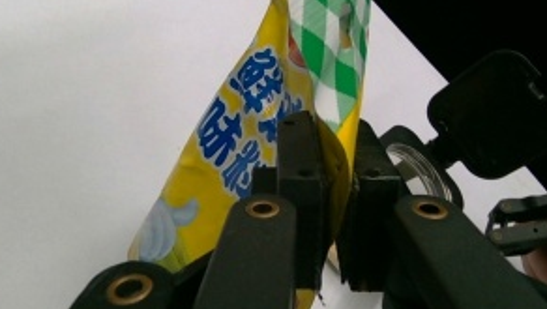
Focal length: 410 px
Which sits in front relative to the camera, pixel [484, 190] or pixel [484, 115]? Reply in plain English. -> Looks like pixel [484, 115].
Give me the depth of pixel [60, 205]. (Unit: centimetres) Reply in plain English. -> That's 22.8 cm.
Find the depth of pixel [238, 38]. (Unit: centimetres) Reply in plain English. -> Depth: 37.3 cm.
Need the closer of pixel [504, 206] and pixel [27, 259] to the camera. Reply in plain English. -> That would be pixel [27, 259].
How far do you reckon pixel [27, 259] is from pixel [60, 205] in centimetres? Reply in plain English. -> It comes to 3.3 cm.
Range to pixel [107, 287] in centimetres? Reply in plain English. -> 5.9 cm from the camera.
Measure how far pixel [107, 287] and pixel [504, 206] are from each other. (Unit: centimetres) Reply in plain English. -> Around 26.5 cm, point to point.
